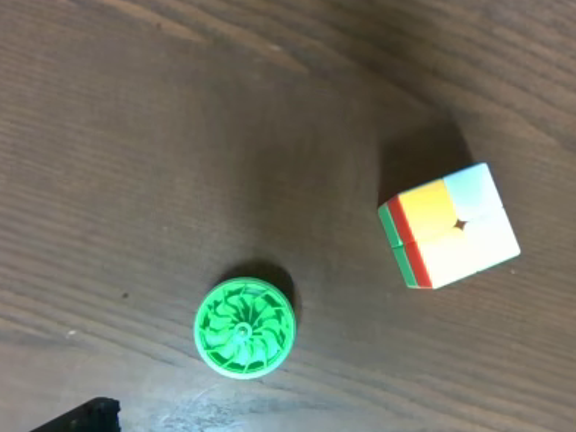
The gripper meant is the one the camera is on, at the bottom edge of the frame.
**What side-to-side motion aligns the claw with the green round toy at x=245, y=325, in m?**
Left by 0.048 metres.

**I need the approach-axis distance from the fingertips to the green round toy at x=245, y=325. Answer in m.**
Around 0.130 metres.

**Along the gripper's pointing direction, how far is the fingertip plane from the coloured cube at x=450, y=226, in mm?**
Around 144 millimetres.

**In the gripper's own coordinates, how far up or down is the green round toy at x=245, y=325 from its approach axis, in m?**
Down by 0.065 metres.

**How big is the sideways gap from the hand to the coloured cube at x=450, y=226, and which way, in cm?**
Right by 5.3 centimetres.

